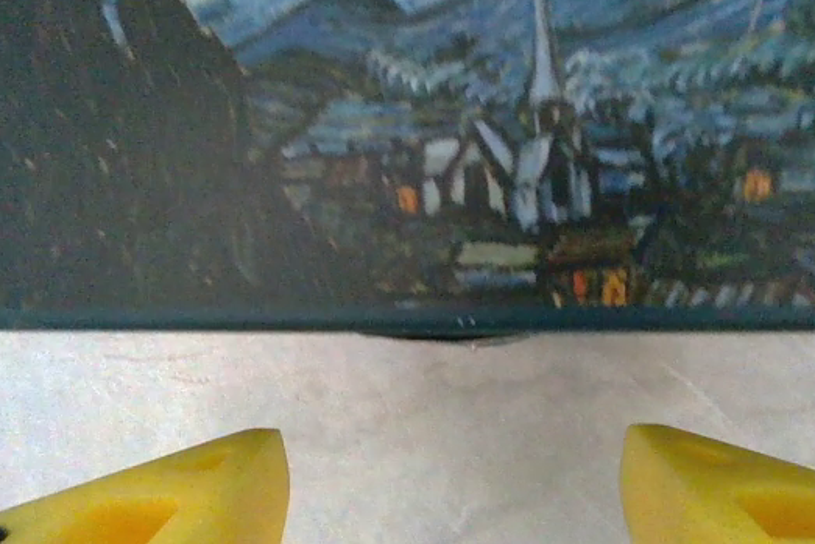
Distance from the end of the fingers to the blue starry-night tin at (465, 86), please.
Estimated at 5.7 centimetres.
